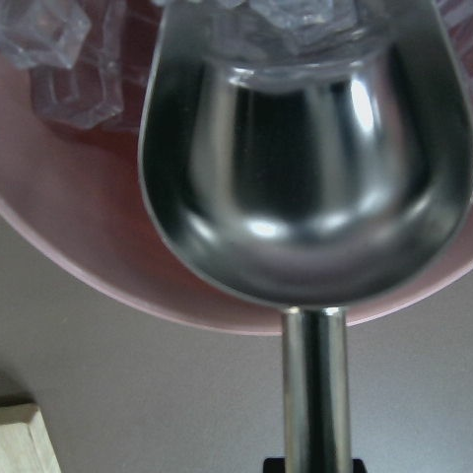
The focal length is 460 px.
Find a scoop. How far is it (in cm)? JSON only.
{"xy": [308, 176], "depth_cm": 14.9}
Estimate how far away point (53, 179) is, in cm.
15.3
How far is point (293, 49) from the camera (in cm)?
15.7
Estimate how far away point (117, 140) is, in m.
0.177
